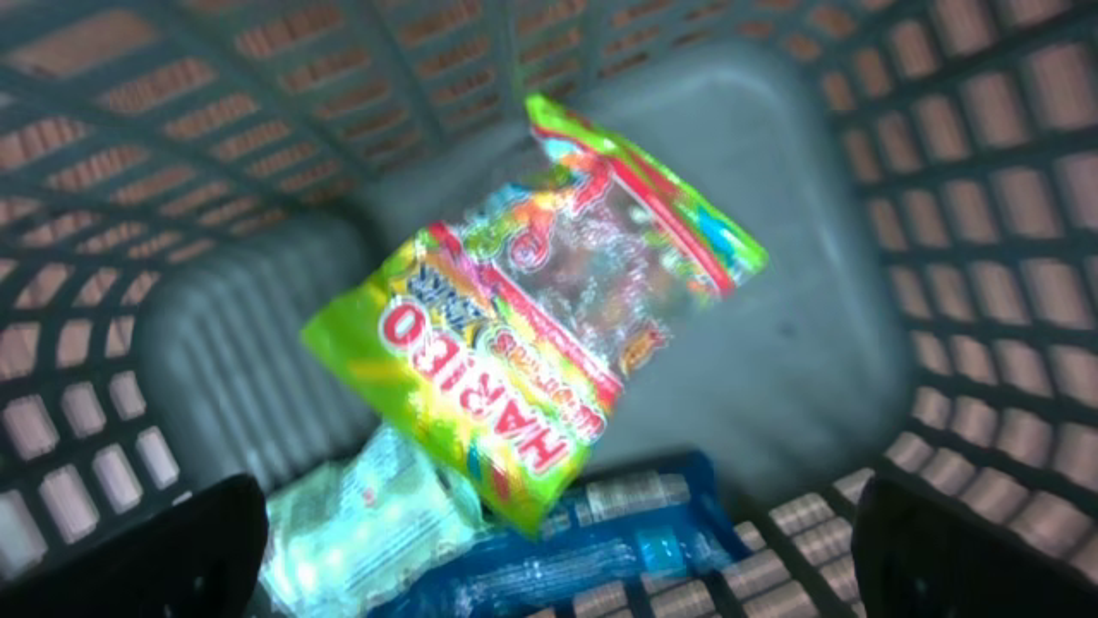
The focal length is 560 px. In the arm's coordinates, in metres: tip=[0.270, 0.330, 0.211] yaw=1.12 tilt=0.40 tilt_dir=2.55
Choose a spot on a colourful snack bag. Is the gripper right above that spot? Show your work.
Colourful snack bag: pixel (489, 337)
Spot straight below the gripper: (527, 363)
Error right in the image ~ -0.018 m
Error up in the image ~ 0.012 m
Image right, in the arm's axes = (cos(yaw), sin(yaw)) = (cos(1.12), sin(1.12)) = (0.436, 0.900)
Image up, in the arm's axes = (-sin(yaw), cos(yaw)) = (-0.900, 0.436)
Move = error right * image right + error up * image up = -0.018 * (0.436, 0.900) + 0.012 * (-0.900, 0.436) = (-0.019, -0.011) m
New position = tip + move = (0.270, 0.330) + (-0.019, -0.011) = (0.251, 0.319) m
Distance to move = sqrt((-0.019)**2 + (-0.011)**2) = 0.022 m
Lined up (within 0.02 m)? 0.022 >= 0.02, so no
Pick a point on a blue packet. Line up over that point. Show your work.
Blue packet: pixel (639, 524)
Spot straight below the gripper: (527, 363)
Error right in the image ~ 0.052 m
Error up in the image ~ -0.075 m
Image right, in the arm's axes = (cos(yaw), sin(yaw)) = (cos(1.12), sin(1.12)) = (0.436, 0.900)
Image up, in the arm's axes = (-sin(yaw), cos(yaw)) = (-0.900, 0.436)
Move = error right * image right + error up * image up = 0.052 * (0.436, 0.900) + (-0.075) * (-0.900, 0.436) = (0.090, 0.014) m
New position = tip + move = (0.270, 0.330) + (0.090, 0.014) = (0.360, 0.344) m
Distance to move = sqrt(0.090**2 + 0.014**2) = 0.091 m
Lined up already (within 0.02 m)? 0.091 >= 0.02, so no
